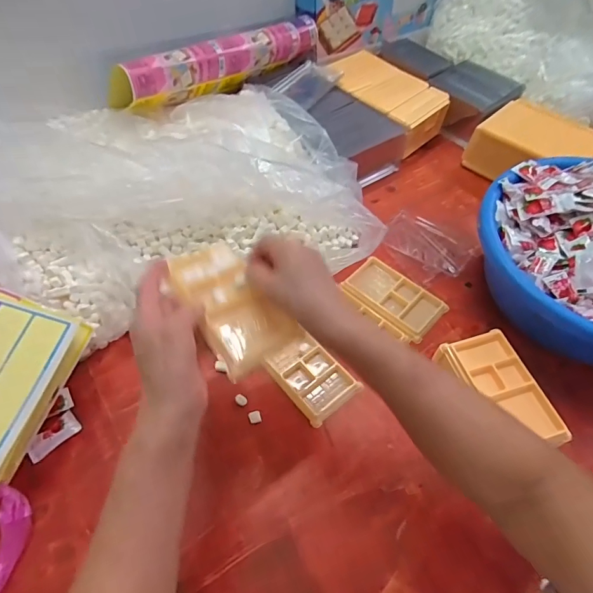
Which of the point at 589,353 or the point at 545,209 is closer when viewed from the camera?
the point at 589,353

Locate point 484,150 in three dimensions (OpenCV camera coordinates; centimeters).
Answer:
(32.6, -25.3, 71.5)

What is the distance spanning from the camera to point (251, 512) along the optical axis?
1.413 feet

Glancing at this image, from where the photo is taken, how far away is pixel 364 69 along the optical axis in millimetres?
816

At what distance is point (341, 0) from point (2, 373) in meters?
0.85

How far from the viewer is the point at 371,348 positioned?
1.124 ft

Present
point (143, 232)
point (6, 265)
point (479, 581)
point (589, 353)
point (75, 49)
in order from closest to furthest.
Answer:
point (479, 581)
point (589, 353)
point (6, 265)
point (143, 232)
point (75, 49)

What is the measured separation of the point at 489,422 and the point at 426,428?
4.8 cm

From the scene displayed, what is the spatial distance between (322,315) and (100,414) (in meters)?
0.32

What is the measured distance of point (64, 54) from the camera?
0.77 meters

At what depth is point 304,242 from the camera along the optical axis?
0.62 m

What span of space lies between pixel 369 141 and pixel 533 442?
591 millimetres

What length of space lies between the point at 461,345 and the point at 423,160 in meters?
0.42

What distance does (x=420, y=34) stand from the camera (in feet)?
3.11

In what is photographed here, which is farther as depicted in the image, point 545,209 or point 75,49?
point 75,49

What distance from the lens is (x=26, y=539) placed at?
0.41m

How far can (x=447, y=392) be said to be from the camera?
326mm

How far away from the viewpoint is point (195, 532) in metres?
0.42

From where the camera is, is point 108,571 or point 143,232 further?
point 143,232

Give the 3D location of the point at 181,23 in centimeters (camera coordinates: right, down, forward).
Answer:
(-23.8, -56.6, 85.3)

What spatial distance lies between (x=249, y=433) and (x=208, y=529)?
103 millimetres

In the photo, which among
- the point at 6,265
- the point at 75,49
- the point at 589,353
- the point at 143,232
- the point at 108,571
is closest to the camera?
the point at 108,571

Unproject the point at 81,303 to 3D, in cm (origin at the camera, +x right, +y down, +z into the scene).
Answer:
(-27.8, 0.9, 53.2)
